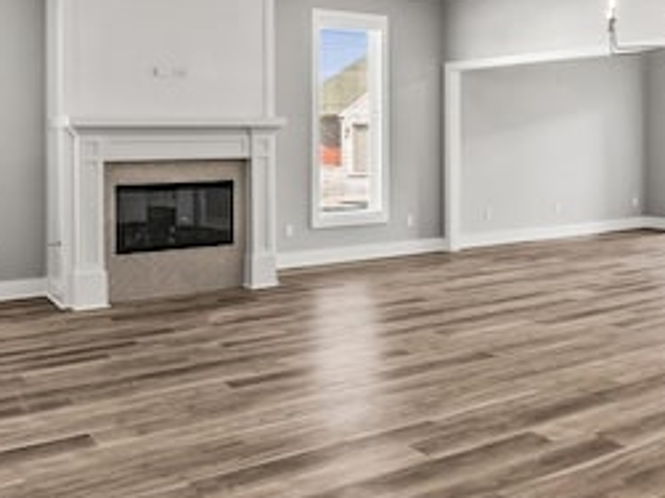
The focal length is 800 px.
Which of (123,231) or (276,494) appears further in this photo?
(123,231)

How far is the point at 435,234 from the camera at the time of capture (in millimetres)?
8925

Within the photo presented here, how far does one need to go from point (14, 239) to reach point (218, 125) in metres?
1.89

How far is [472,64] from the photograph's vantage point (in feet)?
27.2

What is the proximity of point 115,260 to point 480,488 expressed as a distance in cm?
405

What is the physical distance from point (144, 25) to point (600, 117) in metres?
6.47

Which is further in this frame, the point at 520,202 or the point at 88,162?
the point at 520,202

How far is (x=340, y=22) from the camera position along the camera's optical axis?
26.1 feet

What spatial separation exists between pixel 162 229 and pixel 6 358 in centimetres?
202

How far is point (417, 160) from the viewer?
28.4 feet

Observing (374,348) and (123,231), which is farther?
(123,231)

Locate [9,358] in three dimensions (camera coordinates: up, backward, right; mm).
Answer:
(-621, -4854, -1908)

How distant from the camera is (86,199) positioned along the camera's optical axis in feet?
20.0

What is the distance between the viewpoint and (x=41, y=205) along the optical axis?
6632mm

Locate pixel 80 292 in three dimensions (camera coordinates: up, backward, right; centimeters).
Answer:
(-30, -615, -190)

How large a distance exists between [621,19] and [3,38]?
512 cm

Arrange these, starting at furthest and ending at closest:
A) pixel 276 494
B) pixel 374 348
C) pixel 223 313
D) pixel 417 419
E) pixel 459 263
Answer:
pixel 459 263 → pixel 223 313 → pixel 374 348 → pixel 417 419 → pixel 276 494

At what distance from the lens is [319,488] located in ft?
10.2

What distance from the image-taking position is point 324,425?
3.75 m

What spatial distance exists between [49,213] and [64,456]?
3.58m

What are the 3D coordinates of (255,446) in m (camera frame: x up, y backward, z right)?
(-0.80, -3.51, -0.32)

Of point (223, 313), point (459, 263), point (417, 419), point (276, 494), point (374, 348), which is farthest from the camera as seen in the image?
point (459, 263)

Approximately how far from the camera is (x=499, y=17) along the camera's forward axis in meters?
7.85
